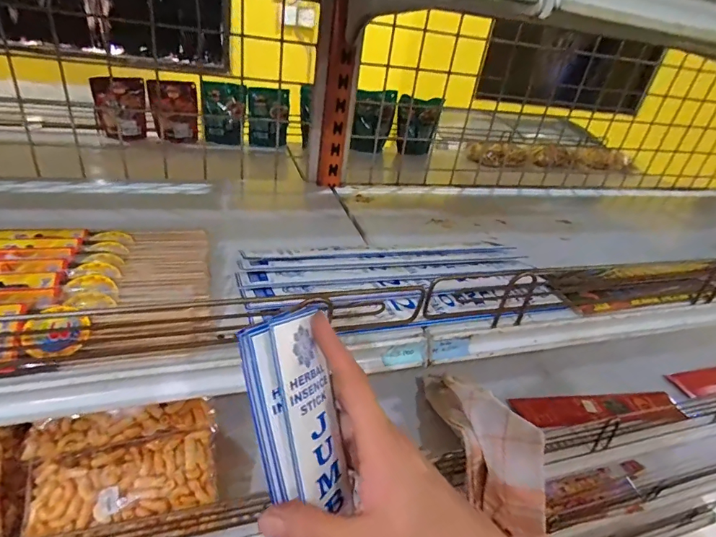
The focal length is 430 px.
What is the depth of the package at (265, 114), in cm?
90.9
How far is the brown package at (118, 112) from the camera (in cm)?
81.9
